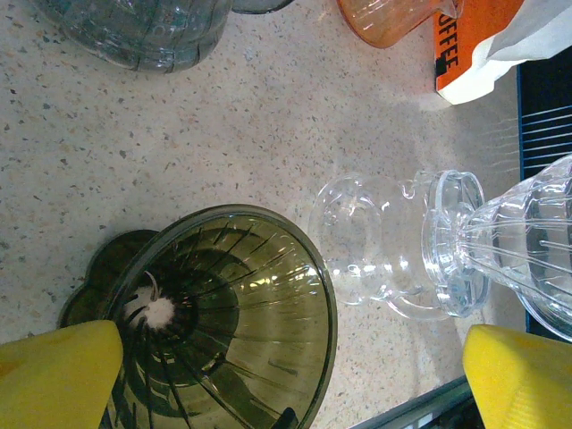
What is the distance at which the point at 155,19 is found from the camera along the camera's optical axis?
0.154m

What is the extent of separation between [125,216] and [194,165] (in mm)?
51

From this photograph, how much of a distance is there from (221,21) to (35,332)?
0.570ft

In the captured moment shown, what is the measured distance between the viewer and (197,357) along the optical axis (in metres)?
0.177

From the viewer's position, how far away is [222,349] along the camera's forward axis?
0.180 m

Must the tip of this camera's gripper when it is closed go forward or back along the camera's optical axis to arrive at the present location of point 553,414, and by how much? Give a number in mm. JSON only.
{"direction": "back", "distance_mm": 30}

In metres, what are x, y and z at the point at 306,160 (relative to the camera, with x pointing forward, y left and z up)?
(0.276, -0.016, 0.042)

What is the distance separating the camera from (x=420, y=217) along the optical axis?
0.209 m

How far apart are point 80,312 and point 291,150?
0.174 meters

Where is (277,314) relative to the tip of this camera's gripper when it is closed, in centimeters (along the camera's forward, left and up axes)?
(7.9, 0.5, -1.5)

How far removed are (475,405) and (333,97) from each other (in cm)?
41.9

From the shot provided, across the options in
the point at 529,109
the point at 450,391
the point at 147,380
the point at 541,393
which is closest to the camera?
the point at 541,393

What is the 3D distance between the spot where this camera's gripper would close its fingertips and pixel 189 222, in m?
0.052

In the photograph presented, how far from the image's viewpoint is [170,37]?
0.166 metres

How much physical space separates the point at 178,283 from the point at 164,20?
0.419 feet

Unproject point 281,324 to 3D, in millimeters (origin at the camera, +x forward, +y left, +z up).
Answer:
(170, 2, -54)

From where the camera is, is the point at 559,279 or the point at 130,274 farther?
the point at 559,279

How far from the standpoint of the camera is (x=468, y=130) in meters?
0.507

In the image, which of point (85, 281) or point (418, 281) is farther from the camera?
point (418, 281)

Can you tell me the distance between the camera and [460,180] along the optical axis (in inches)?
8.74

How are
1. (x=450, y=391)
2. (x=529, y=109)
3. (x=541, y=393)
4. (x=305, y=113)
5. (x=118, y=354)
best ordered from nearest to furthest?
(x=541, y=393) → (x=118, y=354) → (x=305, y=113) → (x=450, y=391) → (x=529, y=109)

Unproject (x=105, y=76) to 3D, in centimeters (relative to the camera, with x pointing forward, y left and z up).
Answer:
(18.0, 9.4, 7.2)

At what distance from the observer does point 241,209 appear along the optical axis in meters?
0.132

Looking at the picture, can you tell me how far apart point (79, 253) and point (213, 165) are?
9.0 cm

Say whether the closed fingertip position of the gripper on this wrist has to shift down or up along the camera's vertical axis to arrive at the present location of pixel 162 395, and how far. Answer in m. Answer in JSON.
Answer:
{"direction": "down", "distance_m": 0.042}

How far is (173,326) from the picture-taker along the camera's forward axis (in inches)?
7.54

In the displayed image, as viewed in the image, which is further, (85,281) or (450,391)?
(450,391)
